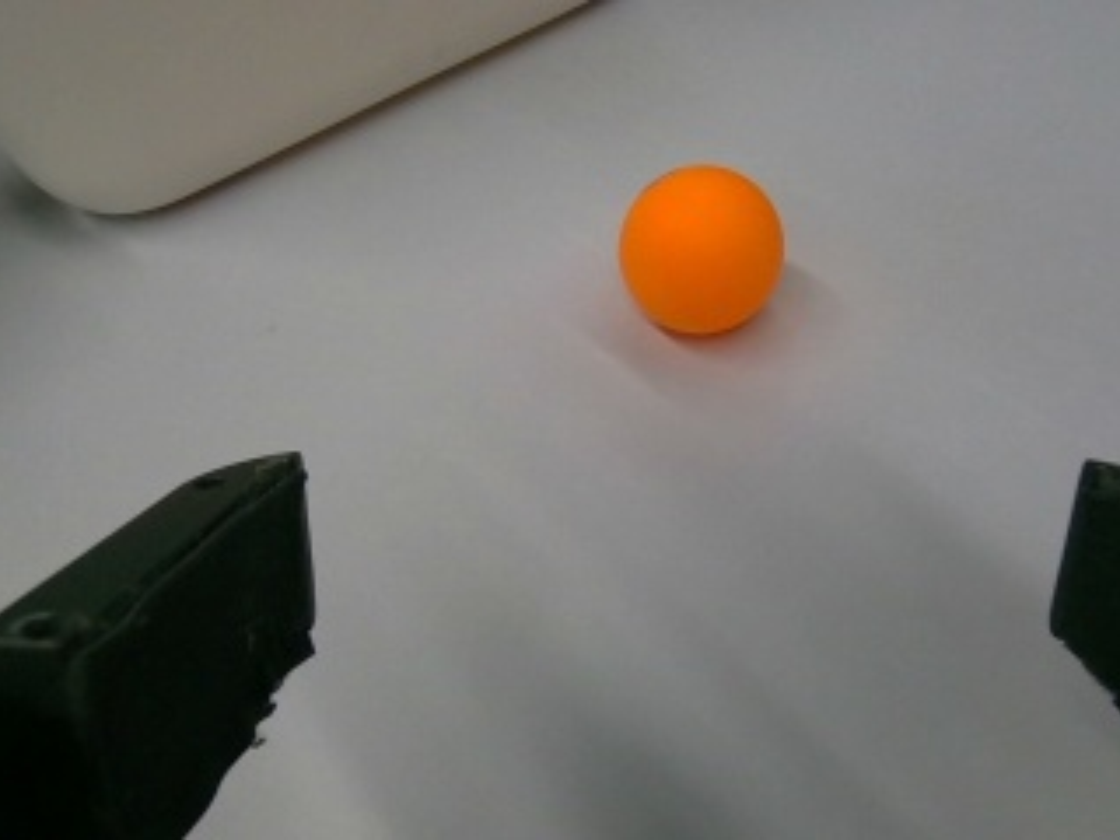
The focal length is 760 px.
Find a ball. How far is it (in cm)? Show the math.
Position in the image: (701, 250)
Edge pixels: (701, 166), (701, 337)
Apparent span = 337 − 166 = 171 px
Real span ≈ 4.0 cm
Distance from the camera = focal length × real span ÷ apparent span = 760 × 4.0 ÷ 171 = 17.8 cm
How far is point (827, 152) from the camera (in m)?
0.242
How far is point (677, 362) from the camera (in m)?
0.192
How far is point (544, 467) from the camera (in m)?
0.176
